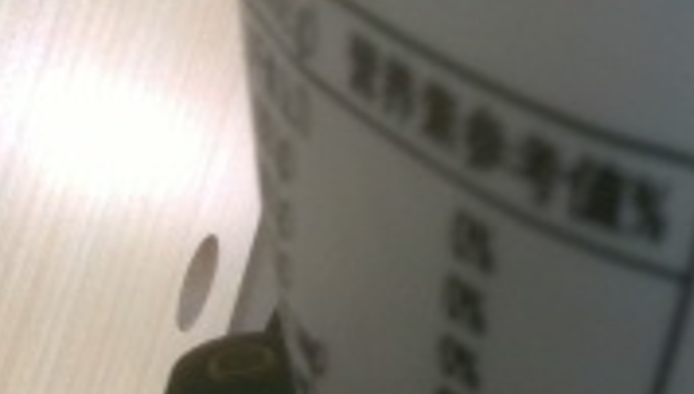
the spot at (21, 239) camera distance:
25.9 cm
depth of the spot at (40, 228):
26.8 cm
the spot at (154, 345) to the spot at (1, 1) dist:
21.0 cm
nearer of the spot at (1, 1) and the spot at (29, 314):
The spot at (1, 1)
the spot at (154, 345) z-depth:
39.6 cm
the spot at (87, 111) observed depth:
27.6 cm
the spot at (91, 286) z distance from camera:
31.6 cm
